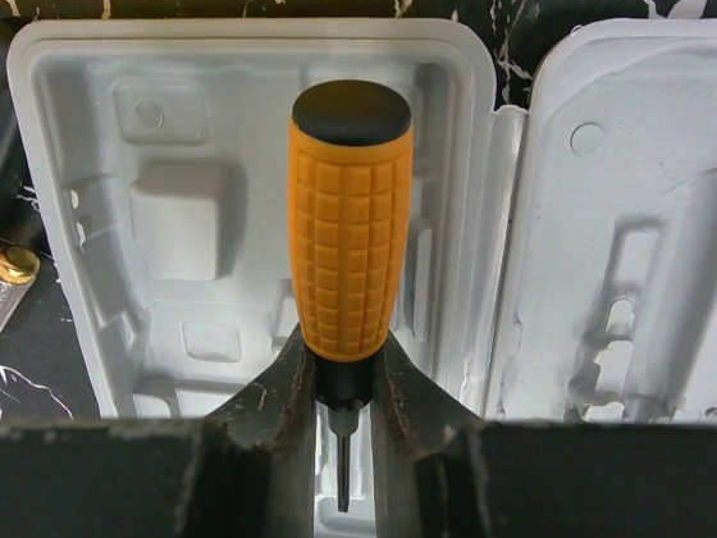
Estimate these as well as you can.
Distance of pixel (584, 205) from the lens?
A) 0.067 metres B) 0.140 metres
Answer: B) 0.140 metres
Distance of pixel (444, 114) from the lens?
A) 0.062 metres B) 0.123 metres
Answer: B) 0.123 metres
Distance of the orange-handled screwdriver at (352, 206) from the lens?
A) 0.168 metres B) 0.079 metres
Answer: B) 0.079 metres
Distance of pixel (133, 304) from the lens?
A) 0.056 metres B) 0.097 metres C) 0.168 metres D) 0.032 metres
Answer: C) 0.168 metres
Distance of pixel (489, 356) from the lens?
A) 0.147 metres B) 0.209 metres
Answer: A) 0.147 metres
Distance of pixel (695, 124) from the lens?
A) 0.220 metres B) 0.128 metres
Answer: B) 0.128 metres
